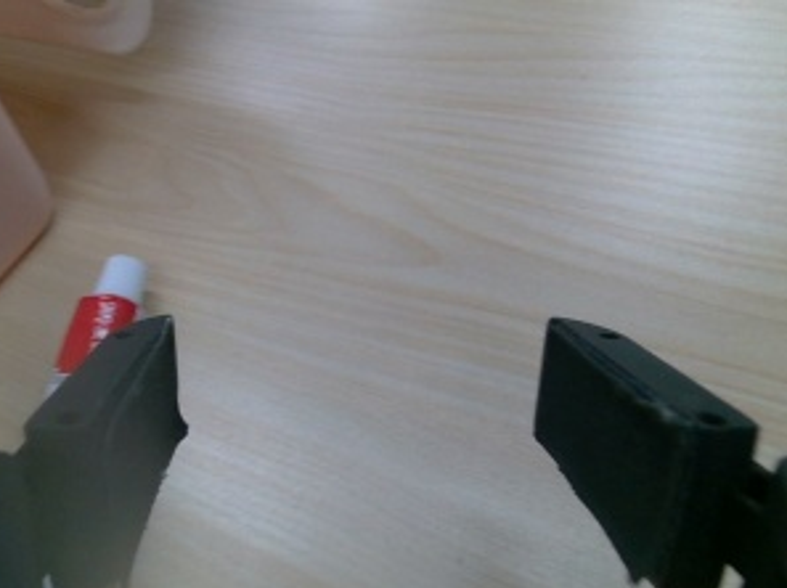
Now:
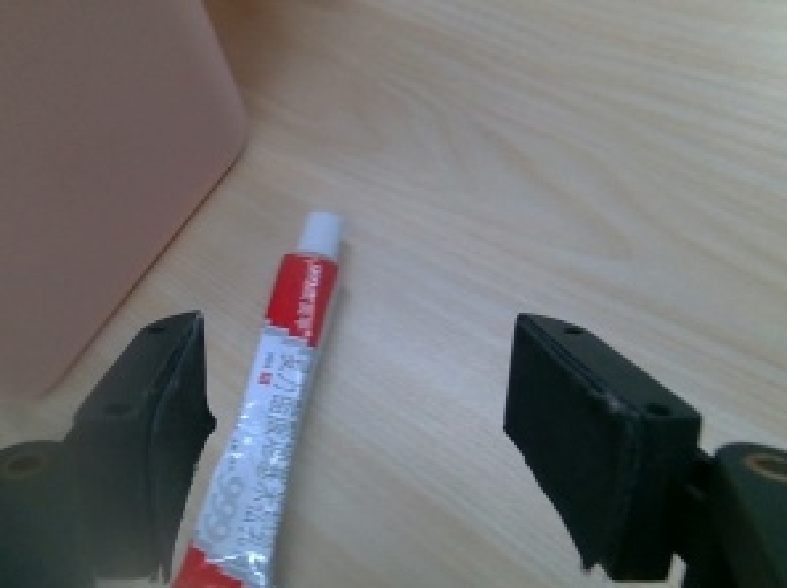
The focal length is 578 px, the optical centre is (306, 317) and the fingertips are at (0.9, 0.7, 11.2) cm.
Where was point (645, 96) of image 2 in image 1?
[430, 134]
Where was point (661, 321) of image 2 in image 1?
[479, 314]
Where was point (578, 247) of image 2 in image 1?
[389, 261]
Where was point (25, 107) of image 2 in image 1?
out of view
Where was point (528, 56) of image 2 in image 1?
[322, 118]
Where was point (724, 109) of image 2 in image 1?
[502, 136]
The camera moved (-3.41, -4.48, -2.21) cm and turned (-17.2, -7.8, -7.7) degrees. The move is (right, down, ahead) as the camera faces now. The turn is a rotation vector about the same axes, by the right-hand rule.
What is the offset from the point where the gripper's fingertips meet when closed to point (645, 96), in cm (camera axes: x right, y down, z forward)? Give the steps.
Same point in image 1: (430, 134)
Lens distortion: small
Without the rotation = (430, 134) rotated by (17.2, 7.8, 7.7) degrees = (585, -69)
Parallax in y = -69 - 96 = -165 px
Pixels from centre = -69 - 317 = -386 px
Depth = (focal length * move down - pixels from centre * move ahead) / parallax = (578 * (-4.48) - (-386) * (-2.21)) / (-165) = (-2589.44 - 853.06) / (-165) = -3442.5 / (-165) = 20.9 cm
Right of the camera = (x - centre x) * depth / focal length = (645 - 306) * 20.9 / 578 = 12.3 cm
Down from the camera = (y - centre y) * depth / focal length = (96 - 317) * 20.9 / 578 = -8.0 cm
Offset = (right, down, depth) - fingertips = (12.3, -8.0, 20.9) - (0.9, 0.7, 11.2) = (11.4, -8.7, 9.7) cm
Would closing now pinch that exact spot? no
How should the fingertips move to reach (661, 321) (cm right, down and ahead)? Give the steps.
Same point in image 1: (479, 314)
Lens distortion: small
Without the rotation = (479, 314) rotated by (17.2, 7.8, 7.7) degrees = (590, 162)
Parallax in y = 162 - 321 = -159 px
Pixels from centre = 162 - 317 = -155 px
Depth = (focal length * move down - pixels from centre * move ahead) / parallax = (578 * (-4.48) - (-155) * (-2.21)) / (-159) = (-2589.44 - 342.55) / (-159) = -2931.99 / (-159) = 18.4 cm
Right of the camera = (x - centre x) * depth / focal length = (661 - 306) * 18.4 / 578 = 11.3 cm
Down from the camera = (y - centre y) * depth / focal length = (321 - 317) * 18.4 / 578 = 0.1 cm
Offset = (right, down, depth) - fingertips = (11.3, 0.1, 18.4) - (0.9, 0.7, 11.2) = (10.4, -0.6, 7.2) cm
Would closing now pinch that exact spot? no
